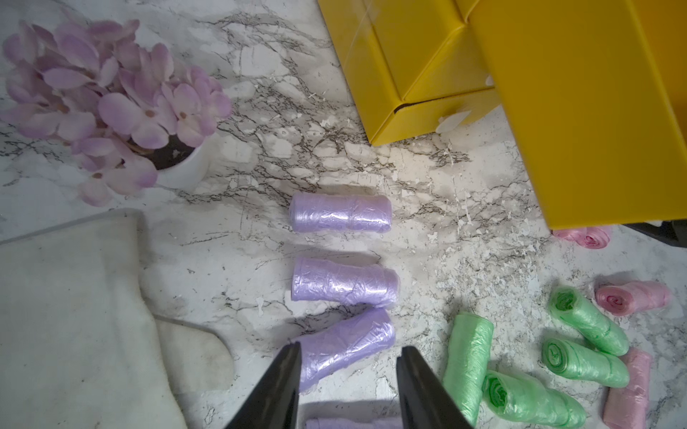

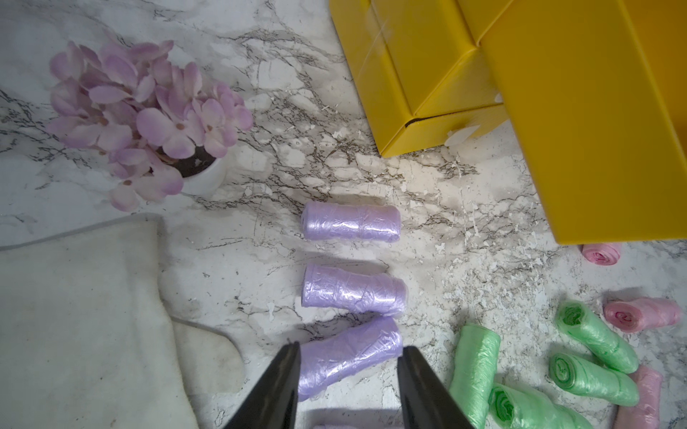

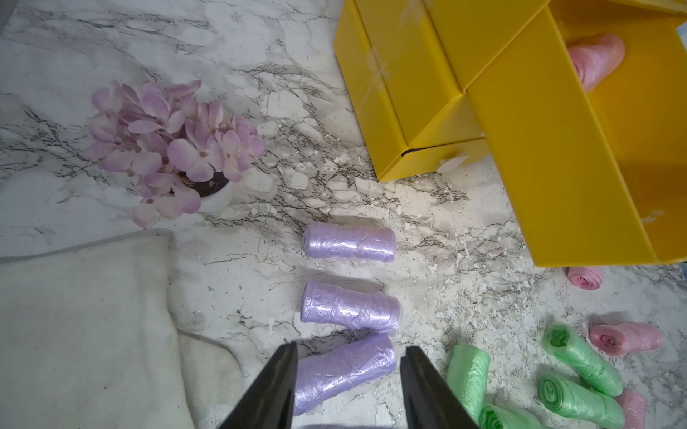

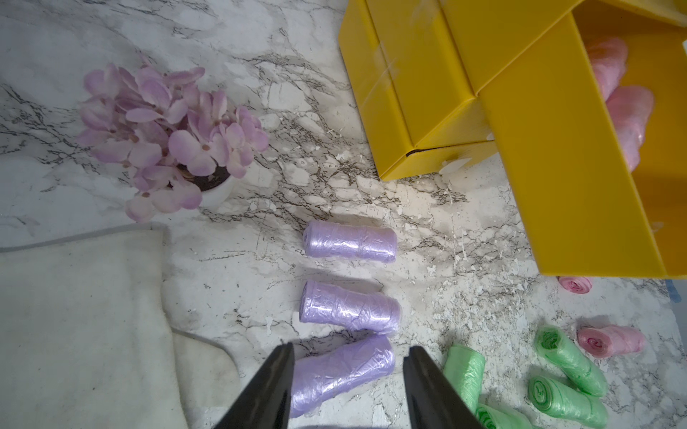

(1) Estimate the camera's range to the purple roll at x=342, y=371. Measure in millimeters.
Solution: Approximately 216 mm
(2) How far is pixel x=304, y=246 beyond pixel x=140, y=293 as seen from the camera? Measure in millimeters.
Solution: Approximately 71 mm
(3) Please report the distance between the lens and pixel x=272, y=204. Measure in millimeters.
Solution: Approximately 259 mm
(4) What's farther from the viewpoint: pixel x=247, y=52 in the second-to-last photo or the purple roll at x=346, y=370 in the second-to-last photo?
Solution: Pixel x=247, y=52 in the second-to-last photo
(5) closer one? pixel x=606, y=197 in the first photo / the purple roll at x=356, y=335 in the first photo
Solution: Pixel x=606, y=197 in the first photo
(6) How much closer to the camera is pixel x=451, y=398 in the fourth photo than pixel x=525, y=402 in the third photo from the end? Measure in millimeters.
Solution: 178 mm
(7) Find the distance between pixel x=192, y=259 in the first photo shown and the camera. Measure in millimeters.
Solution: Approximately 212 mm
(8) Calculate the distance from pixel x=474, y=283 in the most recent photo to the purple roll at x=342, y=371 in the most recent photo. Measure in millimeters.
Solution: Approximately 214 mm
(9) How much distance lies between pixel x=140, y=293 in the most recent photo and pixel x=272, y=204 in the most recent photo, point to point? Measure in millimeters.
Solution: Approximately 128 mm
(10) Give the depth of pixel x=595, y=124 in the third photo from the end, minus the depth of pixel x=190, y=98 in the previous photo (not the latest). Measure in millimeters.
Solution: -40 mm
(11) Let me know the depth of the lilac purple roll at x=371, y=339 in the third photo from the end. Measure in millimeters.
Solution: Approximately 219 mm
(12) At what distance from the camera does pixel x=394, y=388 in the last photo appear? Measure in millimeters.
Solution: Approximately 257 mm
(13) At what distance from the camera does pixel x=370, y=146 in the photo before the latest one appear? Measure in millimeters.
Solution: Approximately 314 mm
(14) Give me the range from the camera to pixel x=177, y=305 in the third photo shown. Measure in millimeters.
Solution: Approximately 217 mm
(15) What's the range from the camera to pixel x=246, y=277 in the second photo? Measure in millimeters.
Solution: Approximately 226 mm
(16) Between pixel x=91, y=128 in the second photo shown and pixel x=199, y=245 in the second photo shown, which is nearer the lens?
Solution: Pixel x=91, y=128 in the second photo shown
